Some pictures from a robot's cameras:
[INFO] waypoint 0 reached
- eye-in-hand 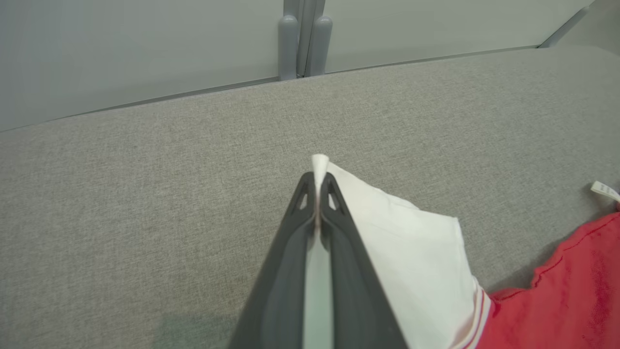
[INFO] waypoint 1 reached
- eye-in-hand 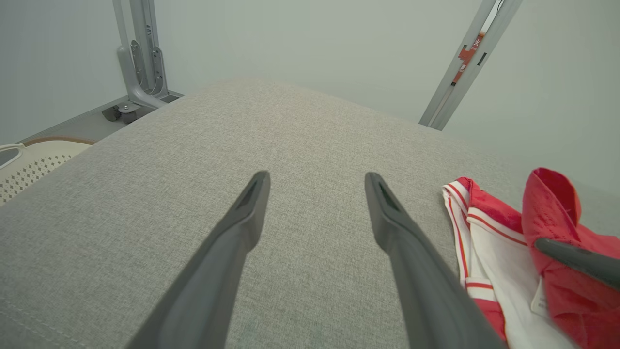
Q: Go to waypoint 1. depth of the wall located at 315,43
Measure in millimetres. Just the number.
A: 726
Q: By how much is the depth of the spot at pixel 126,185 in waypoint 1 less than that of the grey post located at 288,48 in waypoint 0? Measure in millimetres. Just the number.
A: 282
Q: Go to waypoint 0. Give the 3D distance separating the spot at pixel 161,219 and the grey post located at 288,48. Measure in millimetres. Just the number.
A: 453
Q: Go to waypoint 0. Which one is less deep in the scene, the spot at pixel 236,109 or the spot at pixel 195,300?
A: spot at pixel 195,300
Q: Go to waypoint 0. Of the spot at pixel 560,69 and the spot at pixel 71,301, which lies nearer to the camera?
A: spot at pixel 71,301
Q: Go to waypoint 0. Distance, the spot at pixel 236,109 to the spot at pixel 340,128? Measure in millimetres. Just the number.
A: 94
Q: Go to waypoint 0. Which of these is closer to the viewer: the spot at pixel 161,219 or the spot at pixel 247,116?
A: spot at pixel 161,219
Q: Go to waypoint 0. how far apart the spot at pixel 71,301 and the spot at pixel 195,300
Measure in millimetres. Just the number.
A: 73
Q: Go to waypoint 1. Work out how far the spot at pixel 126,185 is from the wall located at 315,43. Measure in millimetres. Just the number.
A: 673
